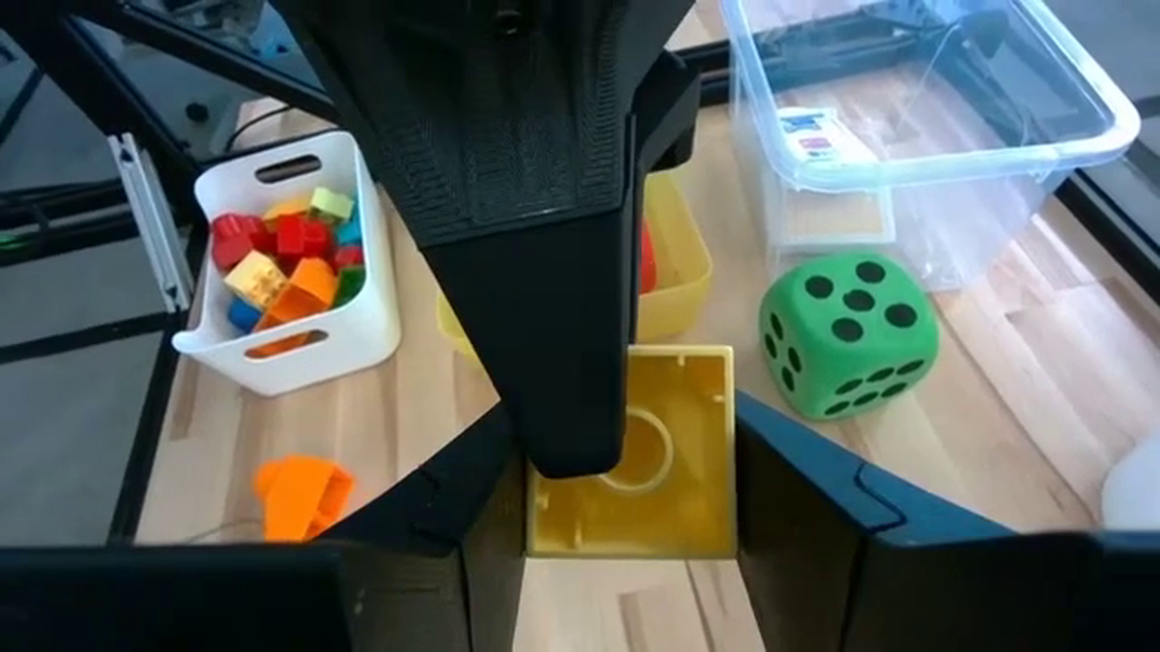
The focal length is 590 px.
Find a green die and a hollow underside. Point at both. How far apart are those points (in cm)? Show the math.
Green die: pixel (847, 335), depth ≈ 33.2 cm
Hollow underside: pixel (633, 451), depth ≈ 8.7 cm
Difference in the image plane ≈ 14.5 cm
Depth difference = 33.2 − 8.7 = 24.5 cm
Straight-line distance = √(difference in the image plane² + depth difference²) = √(14.5² + 24.5²) = 28.5 cm
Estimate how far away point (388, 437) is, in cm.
42.1
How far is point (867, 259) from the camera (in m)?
0.361
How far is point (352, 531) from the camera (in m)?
0.060
